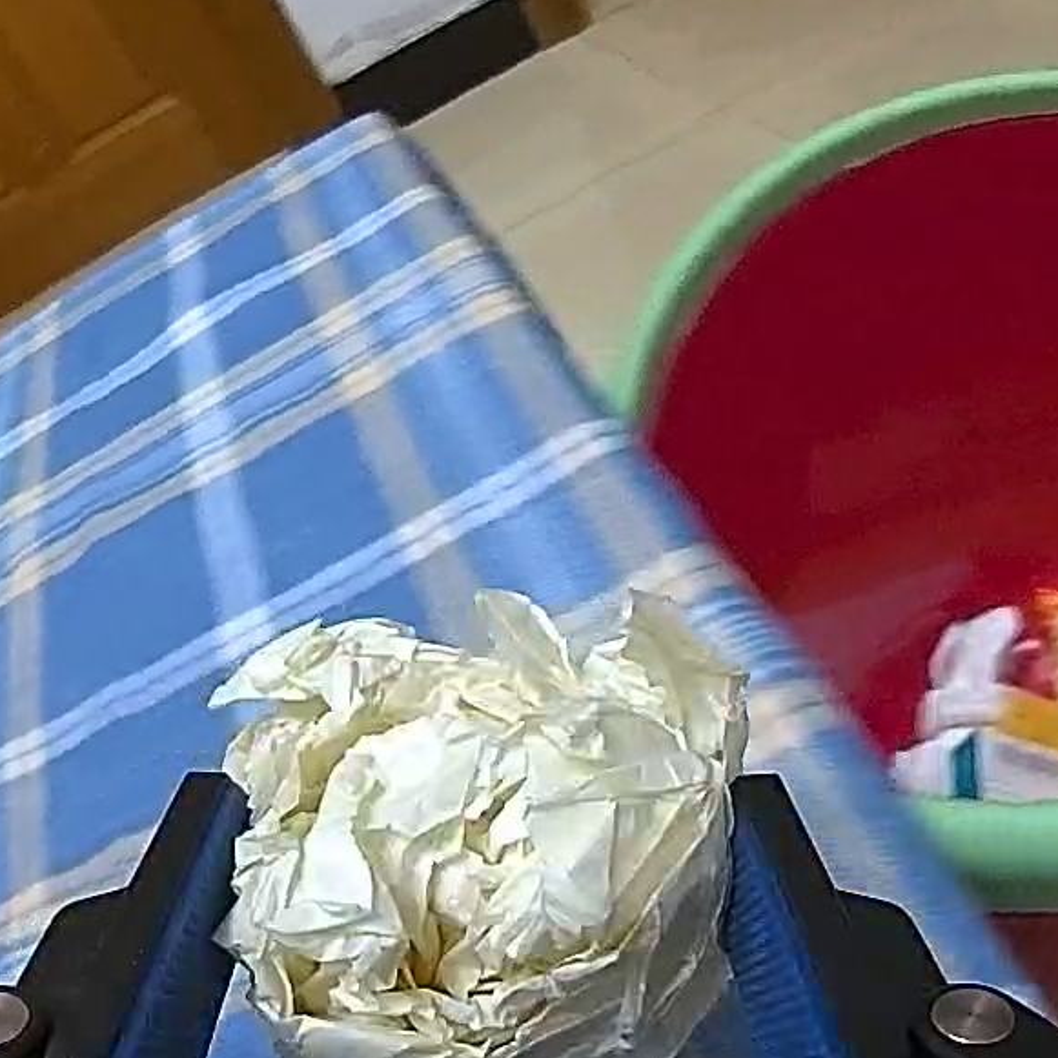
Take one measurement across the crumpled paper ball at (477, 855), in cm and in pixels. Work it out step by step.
True span: about 4.9 cm
Edge pixels: (238, 867), (729, 844)
Apparent span = sqrt((729 - 238)^2 + (867 - 844)^2) = 492 px
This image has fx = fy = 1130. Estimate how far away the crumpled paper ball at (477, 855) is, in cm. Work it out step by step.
Distance = focal length * true span / apparent span = 1130 * 4.9 / 492 = 11.3 cm
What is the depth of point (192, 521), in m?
0.288
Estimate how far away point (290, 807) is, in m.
0.110
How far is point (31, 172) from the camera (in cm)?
181.6
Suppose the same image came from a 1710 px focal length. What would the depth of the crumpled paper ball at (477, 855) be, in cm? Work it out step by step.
Distance = focal length * true span / apparent span = 1710 * 4.9 / 492 = 17.0 cm
